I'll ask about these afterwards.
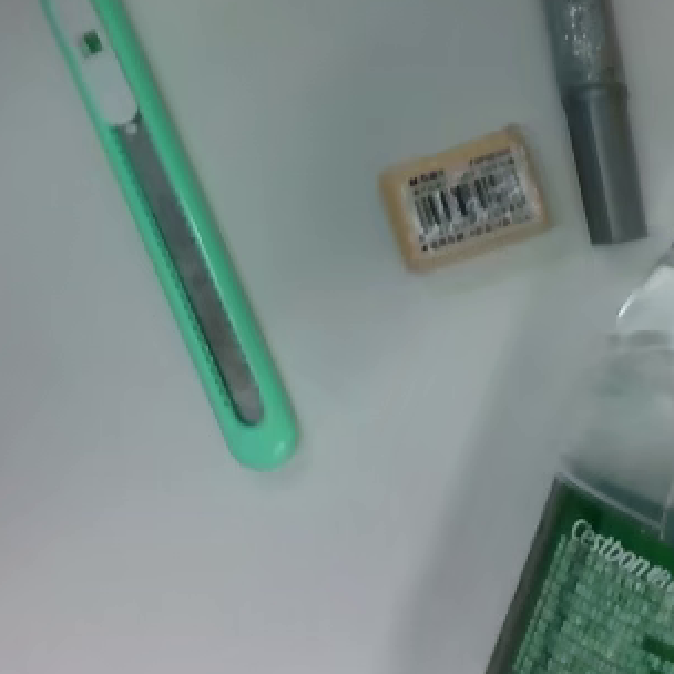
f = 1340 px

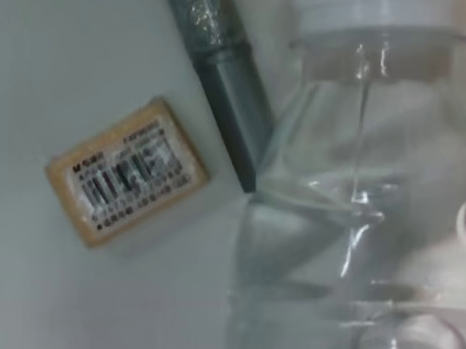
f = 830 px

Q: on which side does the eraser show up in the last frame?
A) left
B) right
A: A
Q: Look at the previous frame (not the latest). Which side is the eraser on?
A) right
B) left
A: A
